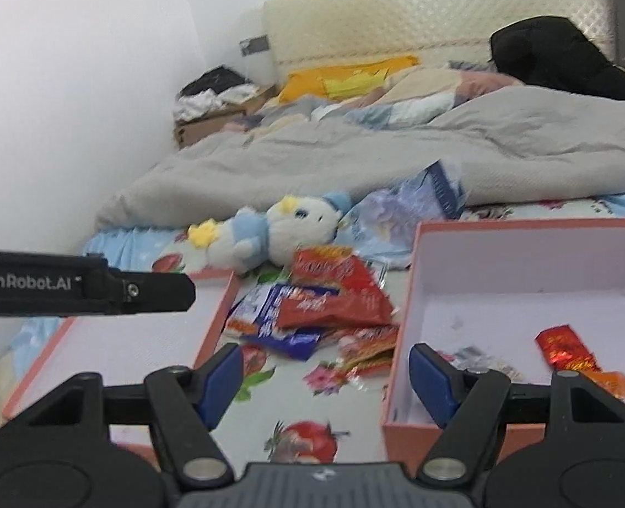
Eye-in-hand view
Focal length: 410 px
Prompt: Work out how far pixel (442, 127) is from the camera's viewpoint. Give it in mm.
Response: 985 mm

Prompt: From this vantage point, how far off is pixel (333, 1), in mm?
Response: 1794 mm

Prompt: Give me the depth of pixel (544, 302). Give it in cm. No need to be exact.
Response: 50 cm

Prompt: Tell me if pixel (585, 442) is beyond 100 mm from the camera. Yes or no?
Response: no

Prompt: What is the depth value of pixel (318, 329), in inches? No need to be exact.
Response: 21 in

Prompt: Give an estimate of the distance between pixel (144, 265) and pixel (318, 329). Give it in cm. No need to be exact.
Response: 47 cm

